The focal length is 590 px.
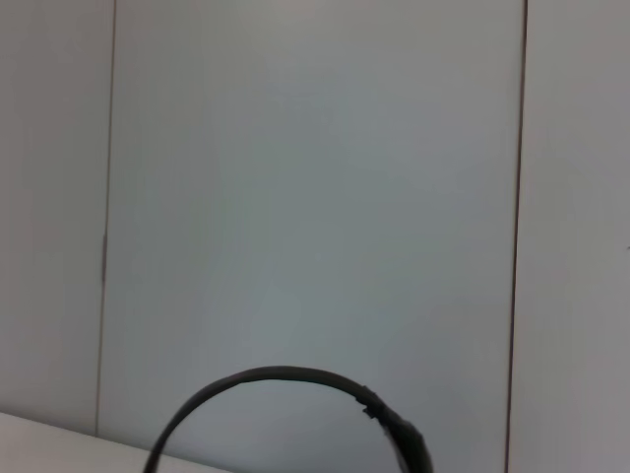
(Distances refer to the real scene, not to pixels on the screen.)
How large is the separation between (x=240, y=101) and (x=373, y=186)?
15.0cm

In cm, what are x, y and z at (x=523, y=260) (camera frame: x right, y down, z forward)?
(14.6, 1.6, 43.3)

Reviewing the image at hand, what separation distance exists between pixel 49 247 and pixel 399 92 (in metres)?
0.402

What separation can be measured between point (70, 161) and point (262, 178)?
23.0 centimetres

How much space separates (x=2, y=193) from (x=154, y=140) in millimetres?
215

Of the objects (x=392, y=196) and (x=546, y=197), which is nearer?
(x=546, y=197)

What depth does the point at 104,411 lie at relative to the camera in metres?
0.599

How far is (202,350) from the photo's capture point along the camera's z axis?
1.804 ft

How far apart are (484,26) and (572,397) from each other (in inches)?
10.82

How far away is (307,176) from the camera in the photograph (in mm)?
506

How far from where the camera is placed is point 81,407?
24.09 inches

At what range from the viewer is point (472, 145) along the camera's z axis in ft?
1.474

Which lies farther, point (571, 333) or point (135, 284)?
point (135, 284)

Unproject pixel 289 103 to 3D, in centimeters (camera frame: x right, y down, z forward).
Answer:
(-2.7, -11.5, 51.3)

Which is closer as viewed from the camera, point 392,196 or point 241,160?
point 392,196

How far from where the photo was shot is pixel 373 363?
0.480 metres

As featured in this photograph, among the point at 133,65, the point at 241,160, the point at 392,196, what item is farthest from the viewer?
the point at 133,65

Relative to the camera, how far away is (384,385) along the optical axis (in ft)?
1.561

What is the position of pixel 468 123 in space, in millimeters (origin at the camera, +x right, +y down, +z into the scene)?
(110, -86, 451)

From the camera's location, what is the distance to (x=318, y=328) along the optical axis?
0.500 m

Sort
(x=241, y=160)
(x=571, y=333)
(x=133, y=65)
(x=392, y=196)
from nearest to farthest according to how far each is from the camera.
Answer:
(x=571, y=333), (x=392, y=196), (x=241, y=160), (x=133, y=65)

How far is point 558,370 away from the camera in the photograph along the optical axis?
1.387 ft

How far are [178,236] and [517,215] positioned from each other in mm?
305
